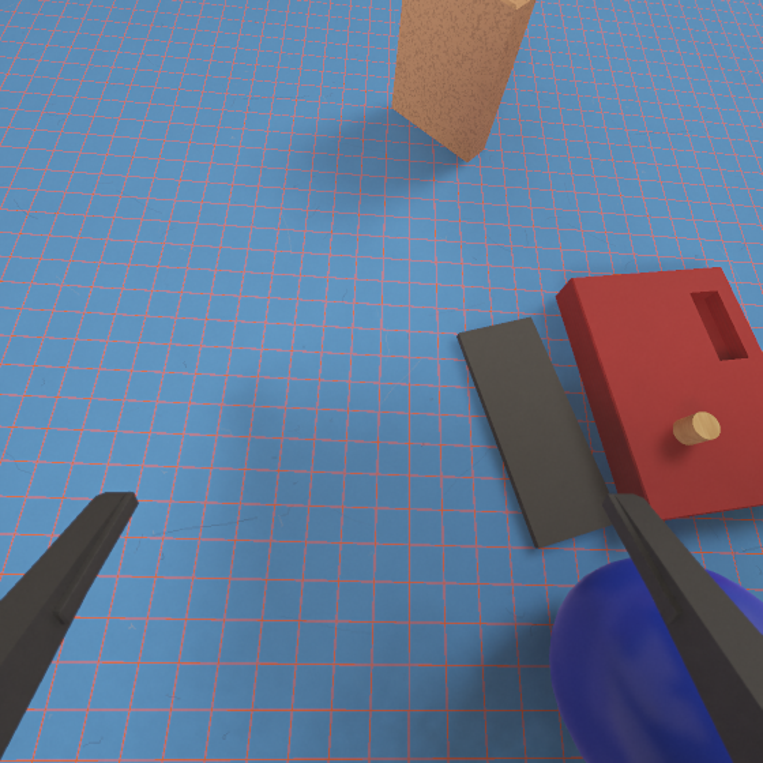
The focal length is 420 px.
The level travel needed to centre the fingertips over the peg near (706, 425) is 11 centimeters.
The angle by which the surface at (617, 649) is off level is 62°.
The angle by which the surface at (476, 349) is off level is 0°.
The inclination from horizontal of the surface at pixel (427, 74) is 90°.
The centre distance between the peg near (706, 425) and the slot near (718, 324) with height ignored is 5 centimeters.
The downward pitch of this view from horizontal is 69°.
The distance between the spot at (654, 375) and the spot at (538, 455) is 5 centimeters.
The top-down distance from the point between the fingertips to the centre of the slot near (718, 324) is 15 centimeters.
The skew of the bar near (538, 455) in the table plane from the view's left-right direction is 74°.
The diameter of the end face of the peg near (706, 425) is 1 centimeter.
